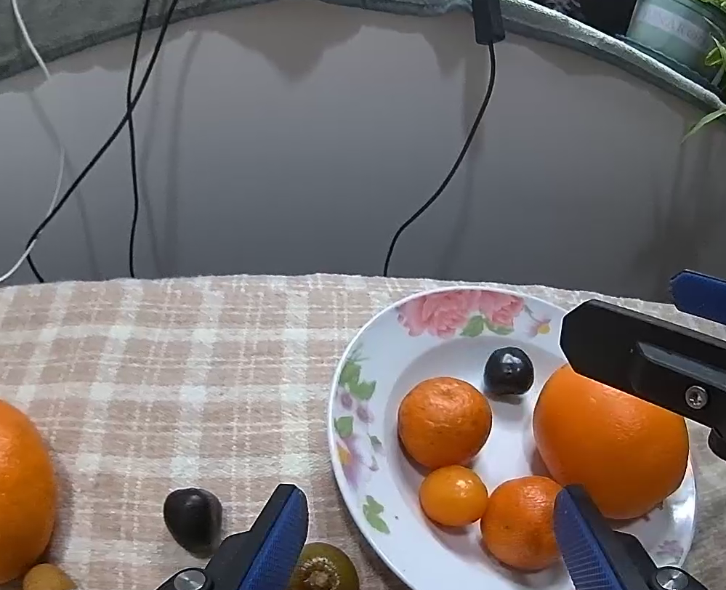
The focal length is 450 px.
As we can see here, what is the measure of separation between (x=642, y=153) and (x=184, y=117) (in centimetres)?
45.0

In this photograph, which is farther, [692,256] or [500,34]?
[692,256]

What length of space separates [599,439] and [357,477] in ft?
0.305

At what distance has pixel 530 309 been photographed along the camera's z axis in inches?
9.29

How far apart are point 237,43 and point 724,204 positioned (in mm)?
602

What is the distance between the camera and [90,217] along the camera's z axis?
0.370 meters

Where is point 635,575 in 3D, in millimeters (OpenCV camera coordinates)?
(50, 51, 59)

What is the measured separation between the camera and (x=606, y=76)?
13.51 inches

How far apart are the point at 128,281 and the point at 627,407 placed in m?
0.270

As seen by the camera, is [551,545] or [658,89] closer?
[551,545]

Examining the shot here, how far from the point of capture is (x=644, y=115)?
0.371 metres

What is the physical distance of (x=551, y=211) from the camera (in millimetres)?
450

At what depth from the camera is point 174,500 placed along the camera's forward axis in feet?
0.454

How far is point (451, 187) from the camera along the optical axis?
1.376 ft

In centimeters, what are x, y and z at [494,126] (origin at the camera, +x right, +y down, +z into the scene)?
(11.4, -15.8, 37.9)

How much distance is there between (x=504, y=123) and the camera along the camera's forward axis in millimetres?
377

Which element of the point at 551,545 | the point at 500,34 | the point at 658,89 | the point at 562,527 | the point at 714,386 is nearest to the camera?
the point at 714,386

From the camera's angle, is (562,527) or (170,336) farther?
(170,336)

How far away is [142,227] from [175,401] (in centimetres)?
26.2

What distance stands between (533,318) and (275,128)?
25.9cm

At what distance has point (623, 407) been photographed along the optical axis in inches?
5.80

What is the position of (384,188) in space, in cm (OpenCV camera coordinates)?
(1.8, -10.0, 41.1)

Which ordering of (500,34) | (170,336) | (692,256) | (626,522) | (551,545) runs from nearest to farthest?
(551,545), (626,522), (170,336), (500,34), (692,256)
